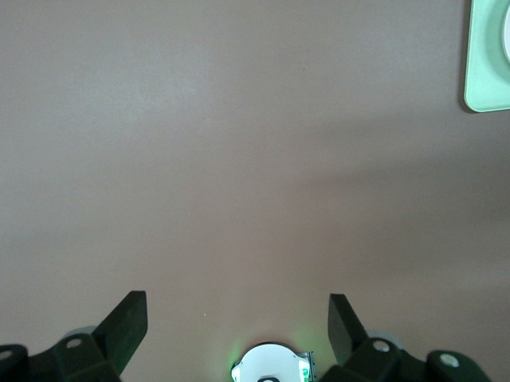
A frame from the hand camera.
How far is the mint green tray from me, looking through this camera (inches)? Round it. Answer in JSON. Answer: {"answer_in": 22}
